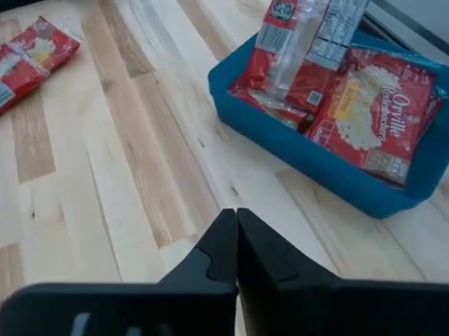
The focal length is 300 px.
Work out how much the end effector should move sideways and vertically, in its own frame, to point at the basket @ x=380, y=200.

right: 16.1 cm and down: 7.4 cm

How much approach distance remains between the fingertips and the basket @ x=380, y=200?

16.7 cm

